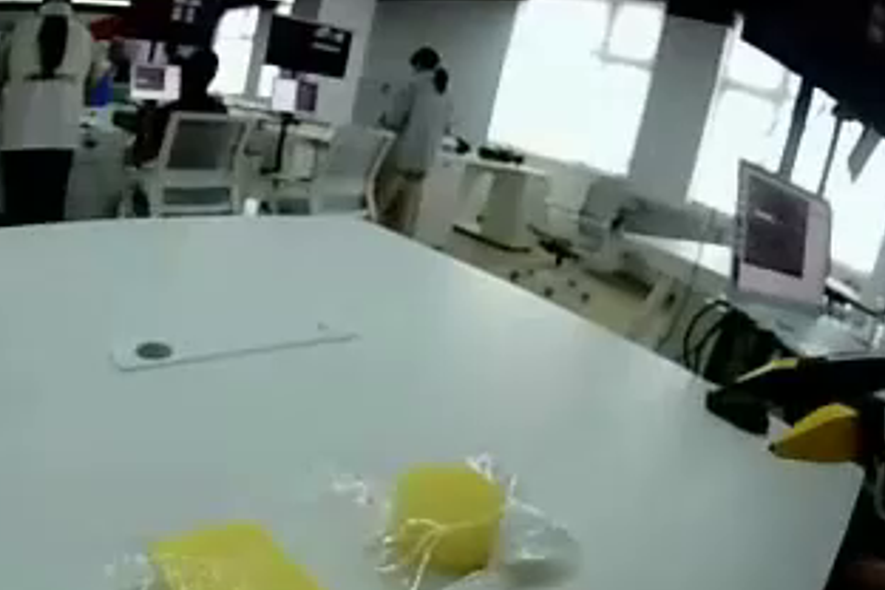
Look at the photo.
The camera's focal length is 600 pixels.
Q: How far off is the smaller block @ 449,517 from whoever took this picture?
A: Close to 0.375 meters.
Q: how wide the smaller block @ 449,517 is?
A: Somewhere near 0.075 meters.
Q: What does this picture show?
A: A white tabletop with two yellow items in clear plastic wrapping and a thin white strip on it, a black-and-yellow gripper at the right, and a bright office with people, chairs and screens behind.
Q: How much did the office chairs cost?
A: Can't tell from the photo.
